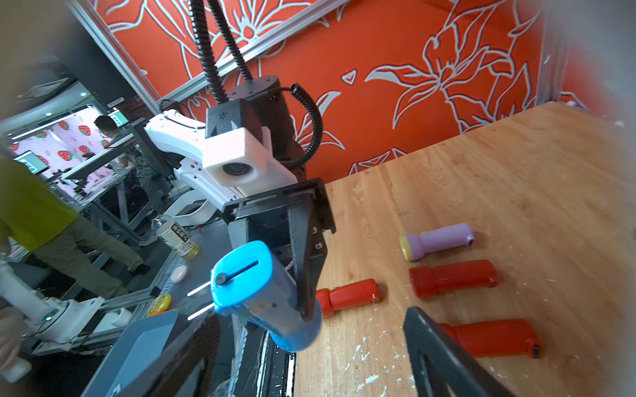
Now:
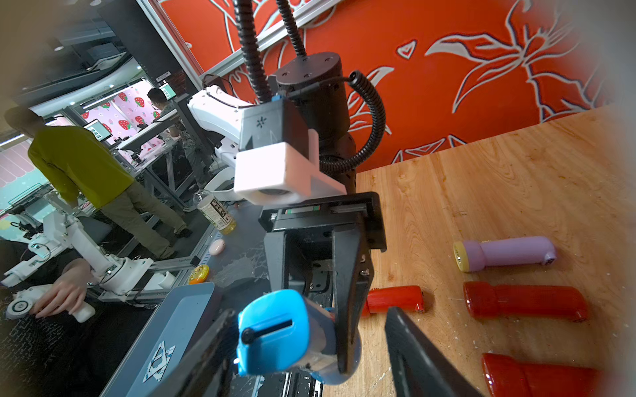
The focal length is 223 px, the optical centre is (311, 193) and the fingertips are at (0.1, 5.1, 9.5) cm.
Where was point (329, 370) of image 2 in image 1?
[295, 326]
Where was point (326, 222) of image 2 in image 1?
[282, 204]
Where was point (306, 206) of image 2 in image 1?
[264, 196]
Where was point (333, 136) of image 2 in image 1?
[281, 146]
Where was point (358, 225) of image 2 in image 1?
[308, 202]
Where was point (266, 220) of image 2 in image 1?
[229, 214]
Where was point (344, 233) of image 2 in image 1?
[297, 208]
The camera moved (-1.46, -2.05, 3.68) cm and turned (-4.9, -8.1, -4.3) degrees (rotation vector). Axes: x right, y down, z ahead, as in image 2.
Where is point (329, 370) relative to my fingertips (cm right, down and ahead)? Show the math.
Match in image 1: (295, 326)
Lens distortion: small
Without the rotation = (295, 326) rotated by (4.9, 8.1, 4.3) degrees = (318, 301)
Shift in y = 301 - 370 = -69 px
Pixels from centre = 301 - 193 = 108 px
Depth = (focal length × move down - pixels from centre × move ahead) / shift = (223 × (-2.05) - 108 × 3.68) / (-69) = (-457.15 - 397.44) / (-69) = -854.59 / (-69) = 12.4 cm
Right of the camera ≈ 1.0 cm
Down from the camera ≈ 9.2 cm
Offset = (right, down, depth) - fingertips = (1.0, 9.2, 12.4) - (0.1, 5.1, 9.5) = (0.9, 4.1, 2.9) cm
Would the fingertips close on that exact spot? no
